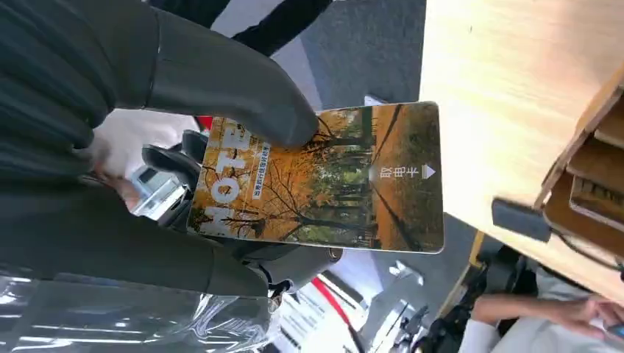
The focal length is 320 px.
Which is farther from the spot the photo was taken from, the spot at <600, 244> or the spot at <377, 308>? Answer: spot at <377, 308>
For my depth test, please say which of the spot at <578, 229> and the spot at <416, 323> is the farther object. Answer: spot at <416, 323>
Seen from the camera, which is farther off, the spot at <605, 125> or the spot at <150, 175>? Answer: spot at <150, 175>
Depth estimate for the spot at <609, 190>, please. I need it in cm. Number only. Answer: 19.0
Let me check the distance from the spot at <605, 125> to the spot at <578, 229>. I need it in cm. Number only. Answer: 6.7
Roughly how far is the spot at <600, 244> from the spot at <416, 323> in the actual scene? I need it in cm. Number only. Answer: 182.5
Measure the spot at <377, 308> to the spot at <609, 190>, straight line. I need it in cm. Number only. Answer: 340.1
